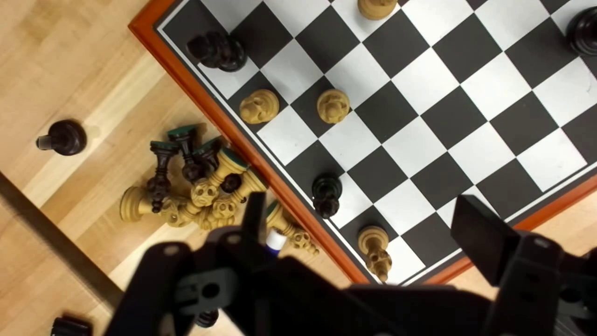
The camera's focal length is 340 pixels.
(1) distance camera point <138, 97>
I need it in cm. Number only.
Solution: 33.4
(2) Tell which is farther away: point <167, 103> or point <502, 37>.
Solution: point <167, 103>
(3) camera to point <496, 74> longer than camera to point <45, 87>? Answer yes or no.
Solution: no
